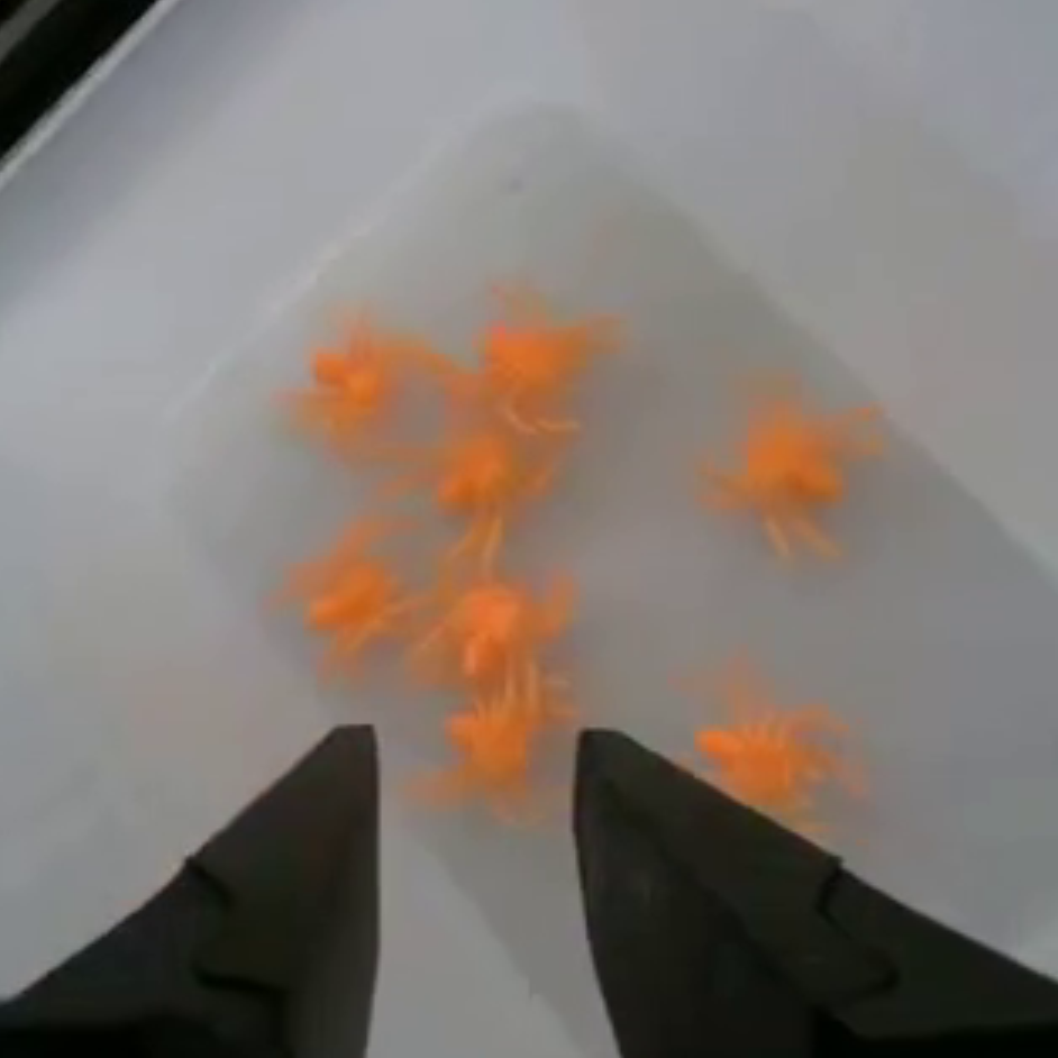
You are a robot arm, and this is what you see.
Q1. After spinning the image a half circle, would the orange spider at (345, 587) lie right or left of centre?
A. left
B. right
A1. B. right

Q2. If the robot kept only the left half of the image, would the orange spider still be visible?
A. yes
B. no
A2. A. yes

